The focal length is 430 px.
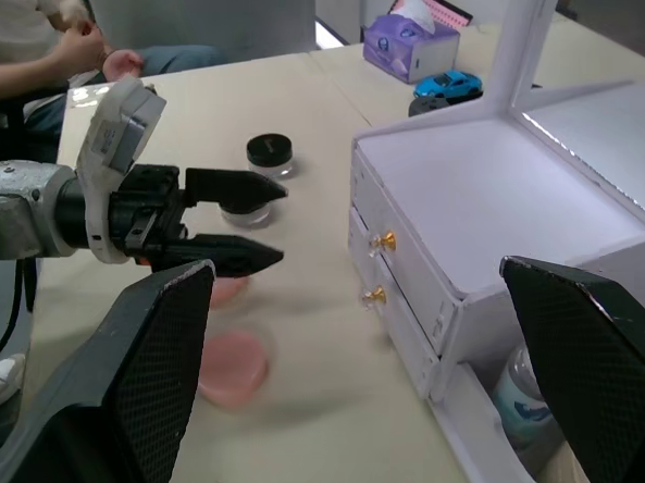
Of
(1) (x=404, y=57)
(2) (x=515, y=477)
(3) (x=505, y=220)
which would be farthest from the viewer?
(1) (x=404, y=57)

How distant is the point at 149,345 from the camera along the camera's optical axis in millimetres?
67

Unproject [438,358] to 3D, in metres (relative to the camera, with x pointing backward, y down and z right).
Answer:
(-0.255, 0.069, 0.069)

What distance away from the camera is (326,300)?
0.36m

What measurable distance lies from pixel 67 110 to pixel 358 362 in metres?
0.58

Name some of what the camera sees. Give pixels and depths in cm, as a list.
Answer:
- person [39,42]: 93.0 cm

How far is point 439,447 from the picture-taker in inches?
10.93

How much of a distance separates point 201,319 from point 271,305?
0.27 m

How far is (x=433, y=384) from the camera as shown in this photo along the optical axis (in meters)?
0.27

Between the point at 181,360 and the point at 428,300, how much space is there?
19.0 cm

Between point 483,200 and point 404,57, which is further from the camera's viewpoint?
point 404,57

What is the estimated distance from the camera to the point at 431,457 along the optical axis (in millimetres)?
273

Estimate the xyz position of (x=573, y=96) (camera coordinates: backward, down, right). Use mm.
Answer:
(-354, -122, 212)

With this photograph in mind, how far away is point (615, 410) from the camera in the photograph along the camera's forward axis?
0.07m

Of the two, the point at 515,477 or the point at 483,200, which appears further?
the point at 483,200

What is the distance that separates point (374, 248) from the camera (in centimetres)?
29.1

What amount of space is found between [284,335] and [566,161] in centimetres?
24.1

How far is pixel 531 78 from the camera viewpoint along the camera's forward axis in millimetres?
326
